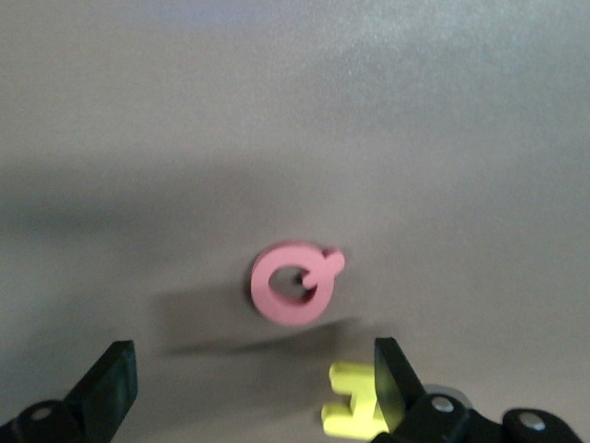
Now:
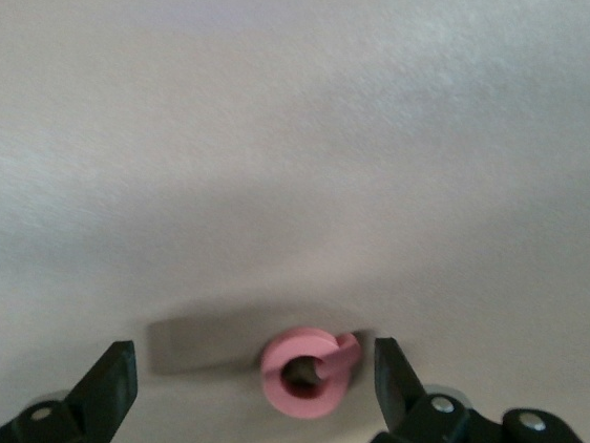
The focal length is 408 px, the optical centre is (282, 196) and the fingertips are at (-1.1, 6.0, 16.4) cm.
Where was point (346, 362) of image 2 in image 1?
[332, 272]
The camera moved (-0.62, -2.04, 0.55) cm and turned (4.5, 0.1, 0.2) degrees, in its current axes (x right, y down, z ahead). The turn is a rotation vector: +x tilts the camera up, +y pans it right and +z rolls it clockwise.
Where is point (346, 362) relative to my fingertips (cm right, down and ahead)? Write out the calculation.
Same point in image 1: (332, 272)
Lens distortion: small
Corrected for the turn = (332, 272) rotated by (-4.5, -0.1, -0.2) degrees = (332, 306)
Shift in y = 306 - 362 = -56 px
Pixels from centre = 306 - 196 = 110 px
Depth = (focal length * move down - pixels from centre * move ahead) / shift = (408 * (-2.04) - 110 * 0.55) / (-56) = (-832.32 - 60.5) / (-56) = -892.82 / (-56) = 15.9 cm
Right of the camera = (x - centre x) * depth / focal length = (346 - 282) * 15.9 / 408 = 2.5 cm
Down from the camera = (y - centre y) * depth / focal length = (362 - 196) * 15.9 / 408 = 6.5 cm
Offset = (right, down, depth) - fingertips = (2.5, 6.5, 15.9) - (-1.1, 6.0, 16.4) = (3.6, 0.5, -0.5) cm
Between the fingers? maybe
